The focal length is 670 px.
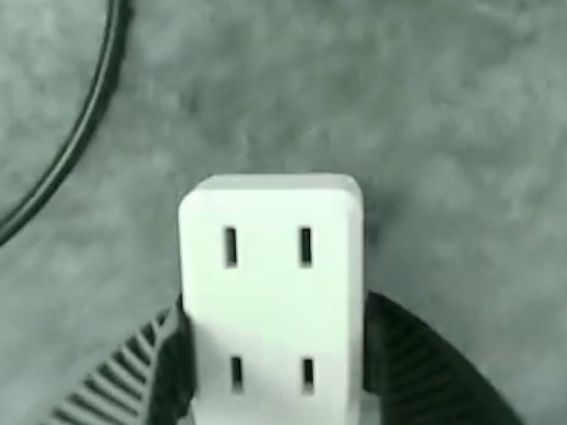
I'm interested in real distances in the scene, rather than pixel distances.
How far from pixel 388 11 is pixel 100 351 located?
8.7 cm

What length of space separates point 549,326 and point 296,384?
0.063 meters

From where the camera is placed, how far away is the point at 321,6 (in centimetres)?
12.2

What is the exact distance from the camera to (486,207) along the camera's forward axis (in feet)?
0.442

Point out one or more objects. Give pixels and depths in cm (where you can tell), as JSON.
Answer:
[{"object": "white outlet socket", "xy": [272, 289], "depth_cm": 10.9}, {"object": "black cable", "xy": [85, 109]}]

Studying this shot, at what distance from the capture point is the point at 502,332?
0.142m

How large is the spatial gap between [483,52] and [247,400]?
77 mm

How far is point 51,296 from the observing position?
0.132m

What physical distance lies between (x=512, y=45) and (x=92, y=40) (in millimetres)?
78

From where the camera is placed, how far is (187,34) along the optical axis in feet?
0.398

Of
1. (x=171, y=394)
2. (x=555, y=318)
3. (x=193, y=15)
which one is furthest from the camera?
(x=555, y=318)

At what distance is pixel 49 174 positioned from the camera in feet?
0.409

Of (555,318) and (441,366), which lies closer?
(441,366)

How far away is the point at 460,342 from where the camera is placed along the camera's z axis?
14.2 centimetres

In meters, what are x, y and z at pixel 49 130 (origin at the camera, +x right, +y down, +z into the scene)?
(-0.043, -0.015, 0.124)

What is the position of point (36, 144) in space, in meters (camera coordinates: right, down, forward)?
(-0.046, -0.013, 0.124)

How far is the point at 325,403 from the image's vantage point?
112 mm
